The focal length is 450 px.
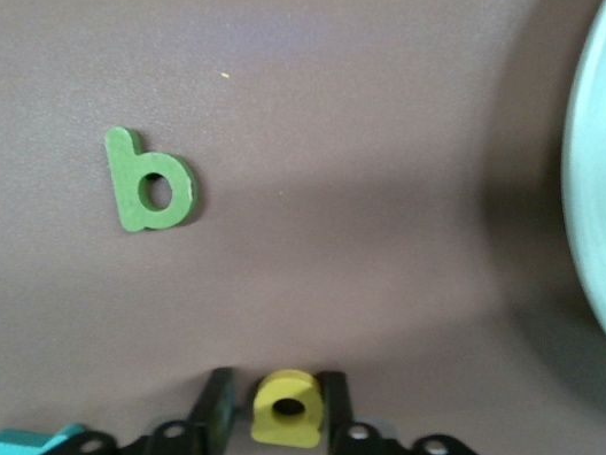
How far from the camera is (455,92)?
0.141 m

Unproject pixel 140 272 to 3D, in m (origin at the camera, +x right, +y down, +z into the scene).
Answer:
(-0.054, 0.015, 0.149)

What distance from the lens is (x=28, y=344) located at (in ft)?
0.502

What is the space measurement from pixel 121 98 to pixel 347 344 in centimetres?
11.0

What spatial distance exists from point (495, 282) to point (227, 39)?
118mm

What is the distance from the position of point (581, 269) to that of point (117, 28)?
0.508 ft

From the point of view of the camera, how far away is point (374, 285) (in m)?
0.150

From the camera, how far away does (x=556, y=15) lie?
13.7 centimetres

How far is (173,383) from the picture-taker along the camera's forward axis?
15.5 centimetres

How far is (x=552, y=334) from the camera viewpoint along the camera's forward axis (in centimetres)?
15.1

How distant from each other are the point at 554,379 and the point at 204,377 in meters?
0.124

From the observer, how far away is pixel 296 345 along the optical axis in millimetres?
153

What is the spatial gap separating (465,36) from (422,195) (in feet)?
0.168

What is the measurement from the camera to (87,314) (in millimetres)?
151

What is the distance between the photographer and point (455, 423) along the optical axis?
157 millimetres

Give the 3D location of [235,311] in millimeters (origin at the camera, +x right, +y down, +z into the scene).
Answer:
(-23, 29, 151)

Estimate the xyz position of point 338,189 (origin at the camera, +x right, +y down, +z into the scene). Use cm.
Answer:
(1.1, -1.3, 14.5)
